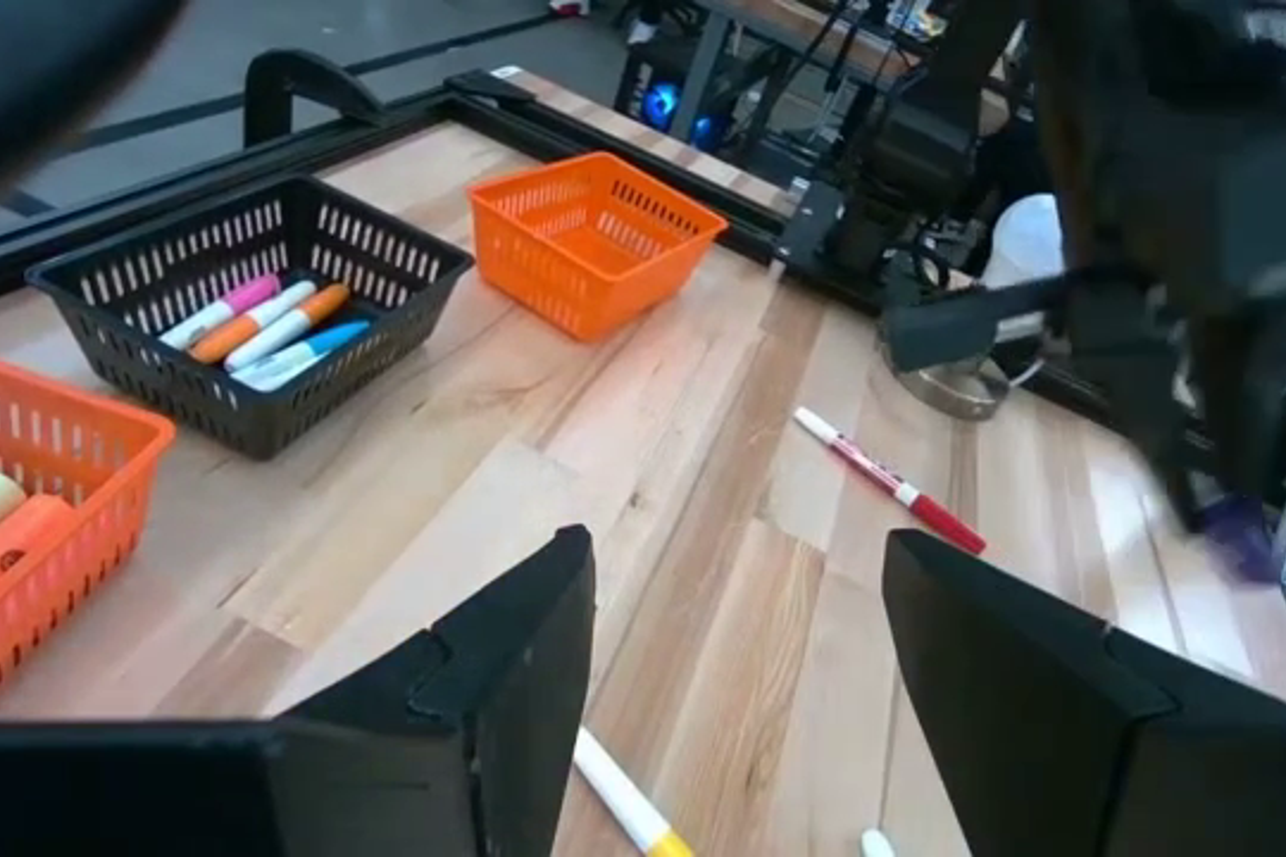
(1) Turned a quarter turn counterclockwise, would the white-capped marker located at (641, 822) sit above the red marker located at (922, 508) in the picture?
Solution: no
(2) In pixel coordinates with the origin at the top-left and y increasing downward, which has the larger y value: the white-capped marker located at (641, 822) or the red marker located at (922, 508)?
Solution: the white-capped marker
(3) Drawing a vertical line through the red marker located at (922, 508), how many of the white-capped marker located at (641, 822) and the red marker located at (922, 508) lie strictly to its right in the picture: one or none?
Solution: none
